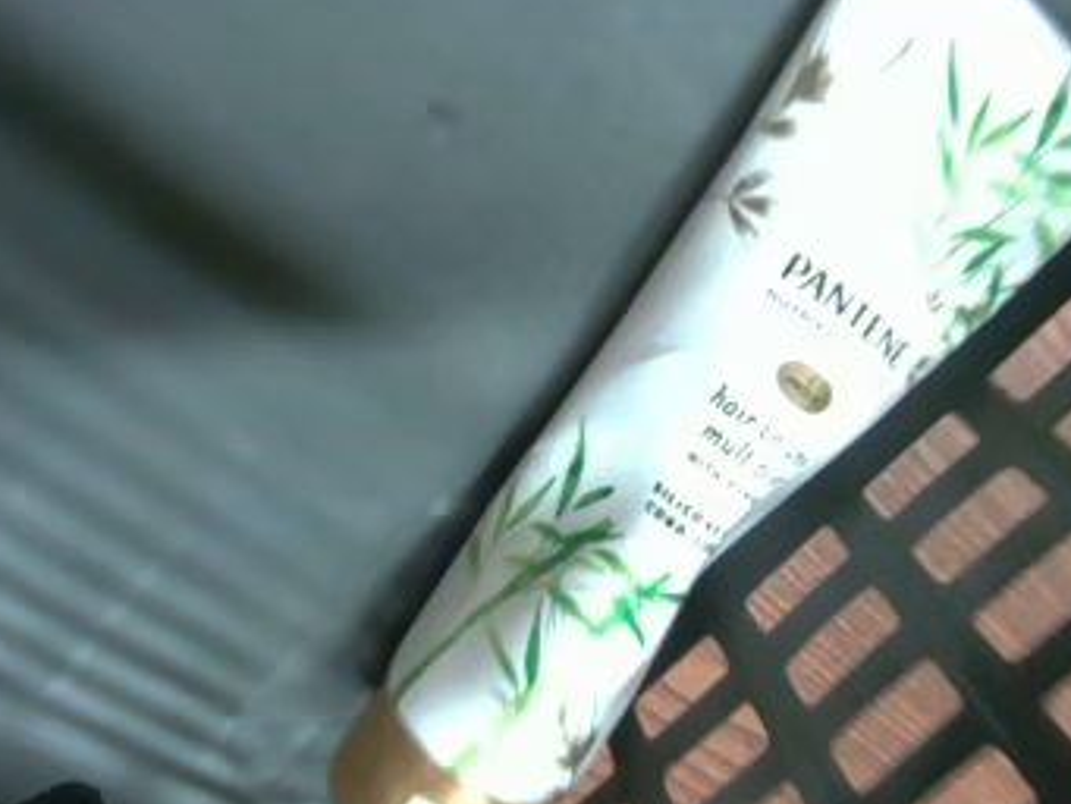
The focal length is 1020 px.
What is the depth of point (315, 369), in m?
0.209
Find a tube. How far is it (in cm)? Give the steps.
Location: (937, 149)
Opposite edges: (333, 782), (1035, 11)
Size in the image = sqrt((1035 - 333)^2 + (782 - 11)^2) = 1043 px
True size: about 20.7 cm
Distance = focal length * true size / size in the image = 1020 * 20.7 / 1043 = 20.2 cm
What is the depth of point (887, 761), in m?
0.183
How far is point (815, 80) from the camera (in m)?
0.186
